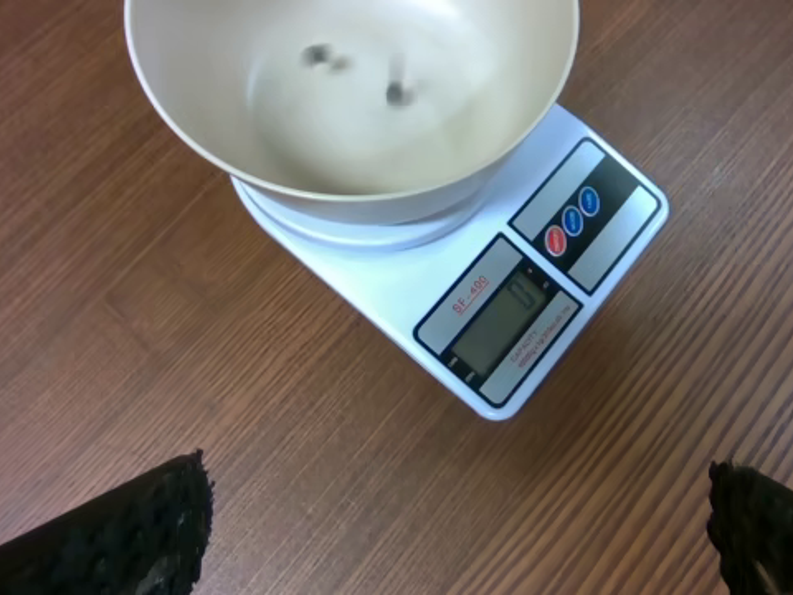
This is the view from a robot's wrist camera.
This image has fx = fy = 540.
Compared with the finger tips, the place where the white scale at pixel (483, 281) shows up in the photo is higher.
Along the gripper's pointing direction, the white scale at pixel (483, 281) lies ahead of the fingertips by 16.8 cm.
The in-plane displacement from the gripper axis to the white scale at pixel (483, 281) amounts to 0.6 cm right and 3.5 cm down.
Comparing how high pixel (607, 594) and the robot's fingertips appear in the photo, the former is lower.
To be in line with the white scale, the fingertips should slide 0.6 cm right.
